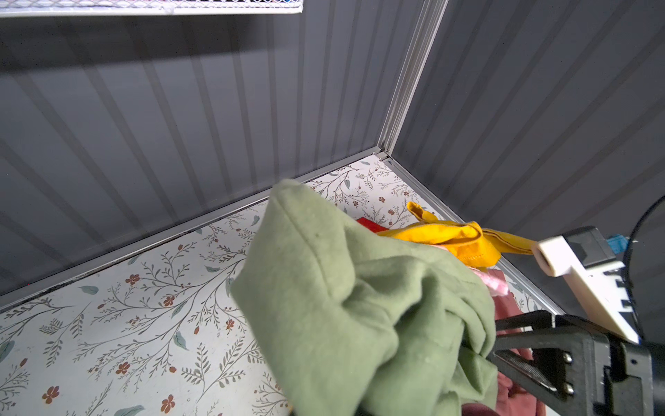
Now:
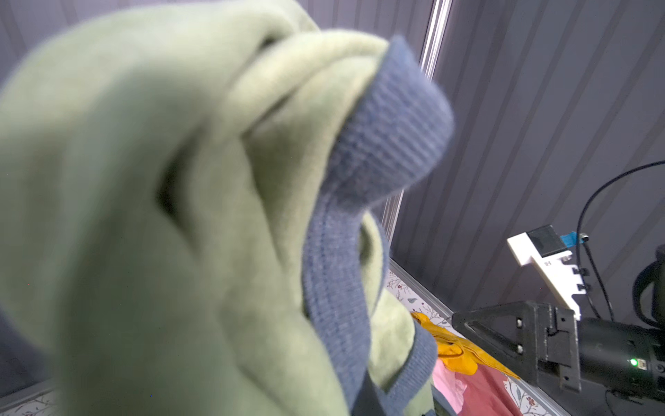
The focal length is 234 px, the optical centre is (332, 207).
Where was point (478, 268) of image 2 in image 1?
[515, 177]
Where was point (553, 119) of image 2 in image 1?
out of view
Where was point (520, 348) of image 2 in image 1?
moved
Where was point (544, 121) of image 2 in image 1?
out of view
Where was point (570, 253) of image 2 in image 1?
moved
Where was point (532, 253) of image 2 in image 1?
moved
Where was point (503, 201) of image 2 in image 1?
[594, 74]
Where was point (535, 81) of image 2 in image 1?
out of view
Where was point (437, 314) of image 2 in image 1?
hidden
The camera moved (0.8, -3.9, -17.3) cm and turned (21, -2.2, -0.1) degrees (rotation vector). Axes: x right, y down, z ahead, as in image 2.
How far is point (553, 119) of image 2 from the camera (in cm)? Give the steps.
In image 1: out of view, so can't triangulate
Depth by eye ≈ 46.1 cm
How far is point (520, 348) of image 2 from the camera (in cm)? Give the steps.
In image 1: it moved, so can't triangulate
Depth by eye ≈ 21.5 cm
